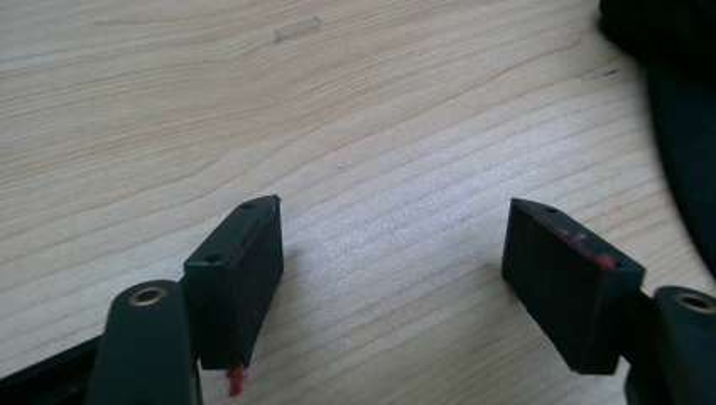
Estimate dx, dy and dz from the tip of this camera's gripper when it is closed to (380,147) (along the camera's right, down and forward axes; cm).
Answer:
(-0.2, -2.7, 1.7)

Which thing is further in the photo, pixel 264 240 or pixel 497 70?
pixel 497 70

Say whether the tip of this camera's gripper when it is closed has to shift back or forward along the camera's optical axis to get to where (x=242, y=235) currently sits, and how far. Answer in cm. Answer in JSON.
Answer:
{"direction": "back", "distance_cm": 4.0}

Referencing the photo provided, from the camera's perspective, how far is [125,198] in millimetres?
120

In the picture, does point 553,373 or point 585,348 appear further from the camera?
point 553,373

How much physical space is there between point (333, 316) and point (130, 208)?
0.246 feet

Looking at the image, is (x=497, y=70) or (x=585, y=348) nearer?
(x=585, y=348)

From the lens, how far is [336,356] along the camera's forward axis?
0.097m

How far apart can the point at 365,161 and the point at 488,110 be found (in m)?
0.053

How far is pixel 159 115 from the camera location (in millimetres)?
137

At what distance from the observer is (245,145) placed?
0.428 feet

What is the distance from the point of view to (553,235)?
74 mm

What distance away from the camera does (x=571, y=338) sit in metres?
0.070

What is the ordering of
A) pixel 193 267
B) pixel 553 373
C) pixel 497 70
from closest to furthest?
1. pixel 193 267
2. pixel 553 373
3. pixel 497 70

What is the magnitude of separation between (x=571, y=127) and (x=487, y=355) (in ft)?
0.297

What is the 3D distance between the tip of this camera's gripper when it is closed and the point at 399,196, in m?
0.013

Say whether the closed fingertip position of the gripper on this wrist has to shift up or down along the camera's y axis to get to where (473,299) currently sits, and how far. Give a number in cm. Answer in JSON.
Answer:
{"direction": "down", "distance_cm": 2.0}

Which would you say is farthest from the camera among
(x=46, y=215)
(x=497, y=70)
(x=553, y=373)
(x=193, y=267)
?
(x=497, y=70)

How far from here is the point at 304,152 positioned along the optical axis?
0.129 metres

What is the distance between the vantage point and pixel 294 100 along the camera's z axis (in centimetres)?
14.1

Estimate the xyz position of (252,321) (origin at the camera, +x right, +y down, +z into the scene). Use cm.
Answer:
(-2.1, 2.4, 7.3)

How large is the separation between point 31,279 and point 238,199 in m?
0.063

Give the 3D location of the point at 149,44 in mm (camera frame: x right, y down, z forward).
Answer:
(-90, -68, 156)

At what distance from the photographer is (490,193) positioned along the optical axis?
121 mm

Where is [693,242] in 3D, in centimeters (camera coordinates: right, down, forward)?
(10.4, 1.2, 11.3)

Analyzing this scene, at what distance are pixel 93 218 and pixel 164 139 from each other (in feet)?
0.115

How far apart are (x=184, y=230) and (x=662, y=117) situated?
0.566 ft
